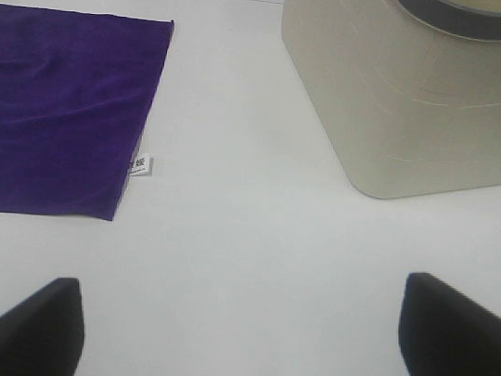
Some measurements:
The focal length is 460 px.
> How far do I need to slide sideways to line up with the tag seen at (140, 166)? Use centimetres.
8.7 cm left.
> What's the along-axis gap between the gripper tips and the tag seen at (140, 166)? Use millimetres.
Approximately 313 mm.
